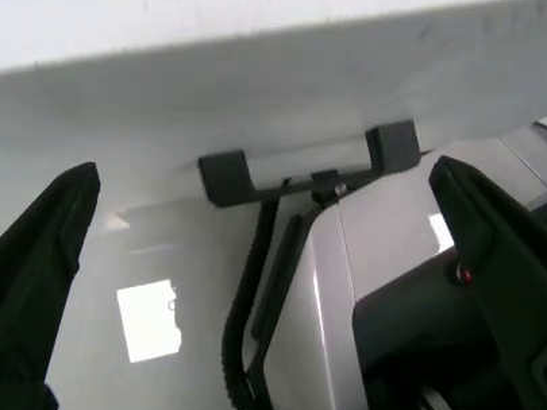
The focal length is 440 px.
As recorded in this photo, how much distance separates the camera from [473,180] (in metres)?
0.118

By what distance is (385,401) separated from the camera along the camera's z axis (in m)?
0.412

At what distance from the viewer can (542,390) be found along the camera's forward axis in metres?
0.090

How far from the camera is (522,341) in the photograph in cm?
9.5

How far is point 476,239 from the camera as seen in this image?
0.109 m

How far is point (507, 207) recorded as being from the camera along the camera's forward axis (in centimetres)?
10.9

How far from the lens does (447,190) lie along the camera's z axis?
0.123 meters

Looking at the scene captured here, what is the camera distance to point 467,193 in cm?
11.4

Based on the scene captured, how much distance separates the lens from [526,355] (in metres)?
0.094
